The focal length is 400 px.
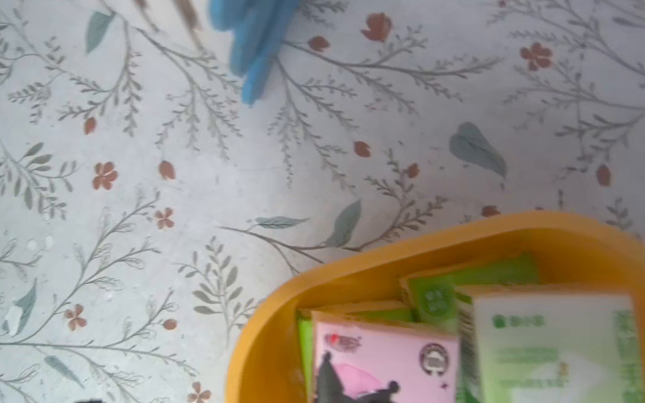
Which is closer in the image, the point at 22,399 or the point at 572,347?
the point at 572,347

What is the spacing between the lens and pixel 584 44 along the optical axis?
0.24 metres

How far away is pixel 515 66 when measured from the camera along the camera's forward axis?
23.7 cm

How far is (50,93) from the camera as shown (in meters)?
0.22

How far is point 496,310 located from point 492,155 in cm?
9.4

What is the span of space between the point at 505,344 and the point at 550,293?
0.078 feet

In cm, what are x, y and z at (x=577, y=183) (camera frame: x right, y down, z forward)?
(12.2, -0.8, 23.2)

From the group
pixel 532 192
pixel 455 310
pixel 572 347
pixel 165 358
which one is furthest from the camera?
pixel 532 192

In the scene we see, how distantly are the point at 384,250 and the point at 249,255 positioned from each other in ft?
0.29

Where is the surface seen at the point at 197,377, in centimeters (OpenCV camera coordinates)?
(-7.0, 9.1, 20.9)

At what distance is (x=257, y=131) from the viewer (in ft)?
0.74

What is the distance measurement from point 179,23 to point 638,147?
23.6cm

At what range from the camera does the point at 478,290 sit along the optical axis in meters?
0.17

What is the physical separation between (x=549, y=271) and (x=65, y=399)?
25.5 cm

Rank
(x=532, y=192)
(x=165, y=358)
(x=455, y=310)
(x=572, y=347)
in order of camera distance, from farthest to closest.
(x=532, y=192), (x=165, y=358), (x=455, y=310), (x=572, y=347)

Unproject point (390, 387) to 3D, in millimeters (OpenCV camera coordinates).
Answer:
(23, 64, 156)

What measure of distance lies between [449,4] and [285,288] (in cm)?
17.7

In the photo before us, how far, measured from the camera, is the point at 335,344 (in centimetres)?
15.8

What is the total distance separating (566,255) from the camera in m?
0.18

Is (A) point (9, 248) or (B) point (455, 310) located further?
(A) point (9, 248)

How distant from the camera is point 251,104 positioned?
22.6 centimetres

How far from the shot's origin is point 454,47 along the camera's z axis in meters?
0.24
